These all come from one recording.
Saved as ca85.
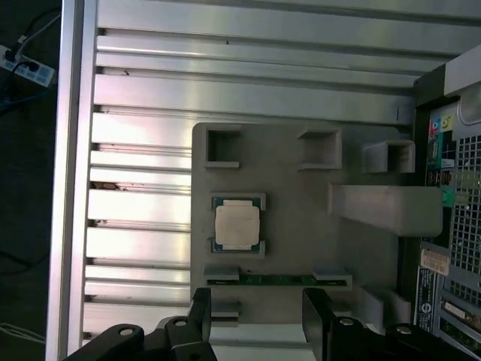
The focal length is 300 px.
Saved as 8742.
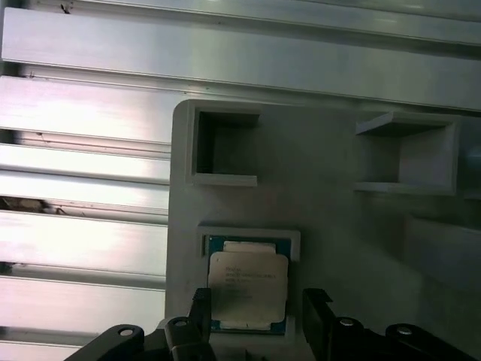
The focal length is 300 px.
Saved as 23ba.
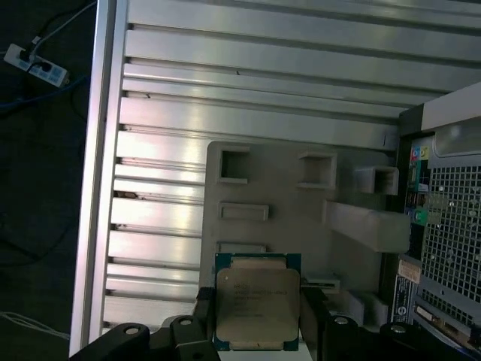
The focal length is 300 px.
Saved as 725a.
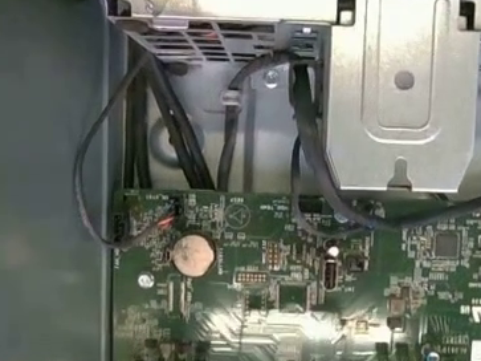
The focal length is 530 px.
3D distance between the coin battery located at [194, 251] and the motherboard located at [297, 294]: 5 centimeters
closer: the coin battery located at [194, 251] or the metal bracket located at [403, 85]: the metal bracket
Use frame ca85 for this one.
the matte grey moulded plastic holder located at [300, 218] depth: 31 centimeters
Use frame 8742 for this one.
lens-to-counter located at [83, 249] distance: 18 centimeters
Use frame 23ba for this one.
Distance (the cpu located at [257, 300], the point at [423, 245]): 24 centimeters
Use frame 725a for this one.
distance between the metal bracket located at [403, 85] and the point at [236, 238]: 12 centimeters
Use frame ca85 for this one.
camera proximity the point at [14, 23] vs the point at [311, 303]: the point at [311, 303]
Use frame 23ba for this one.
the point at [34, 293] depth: 117 centimeters
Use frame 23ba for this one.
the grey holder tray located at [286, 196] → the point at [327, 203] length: 5 centimeters
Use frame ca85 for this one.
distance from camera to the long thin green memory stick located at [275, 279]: 30 centimeters
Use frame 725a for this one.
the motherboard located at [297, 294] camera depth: 26 centimeters
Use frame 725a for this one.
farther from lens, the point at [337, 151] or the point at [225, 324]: the point at [225, 324]
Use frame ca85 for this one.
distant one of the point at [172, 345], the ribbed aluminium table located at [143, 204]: the ribbed aluminium table located at [143, 204]
